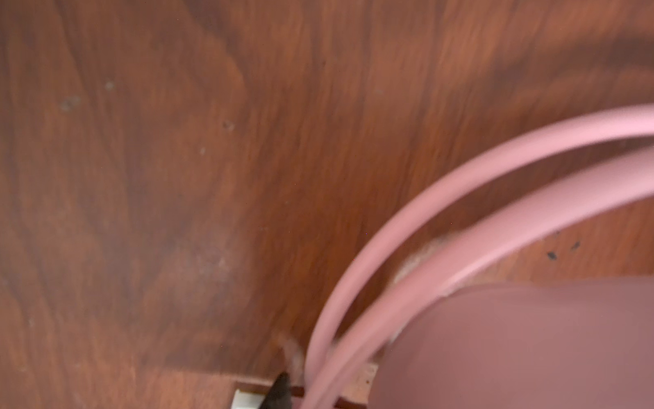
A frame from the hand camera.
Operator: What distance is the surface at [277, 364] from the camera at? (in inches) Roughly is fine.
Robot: 4 in
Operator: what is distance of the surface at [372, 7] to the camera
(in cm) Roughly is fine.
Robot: 7 cm
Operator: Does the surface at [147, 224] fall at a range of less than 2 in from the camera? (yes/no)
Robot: No
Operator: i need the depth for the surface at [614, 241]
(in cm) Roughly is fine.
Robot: 9 cm
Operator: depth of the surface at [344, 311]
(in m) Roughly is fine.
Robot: 0.08 m
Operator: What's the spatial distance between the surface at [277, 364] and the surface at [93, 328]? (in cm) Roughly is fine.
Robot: 6 cm
